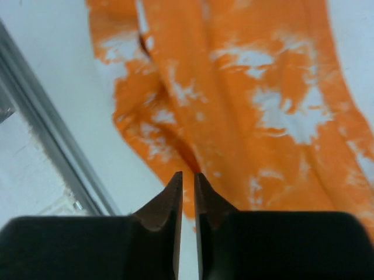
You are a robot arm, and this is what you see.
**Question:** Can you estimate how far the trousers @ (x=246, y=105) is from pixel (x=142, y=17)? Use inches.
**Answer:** Approximately 4.7 in.

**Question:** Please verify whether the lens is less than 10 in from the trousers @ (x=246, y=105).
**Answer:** Yes.

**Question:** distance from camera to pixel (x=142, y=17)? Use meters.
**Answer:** Approximately 0.194 m.

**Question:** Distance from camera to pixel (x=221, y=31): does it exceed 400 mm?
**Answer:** No.

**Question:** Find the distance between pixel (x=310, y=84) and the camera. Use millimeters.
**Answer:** Approximately 204 mm.

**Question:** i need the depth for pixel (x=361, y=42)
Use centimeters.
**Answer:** Approximately 20.9 cm.

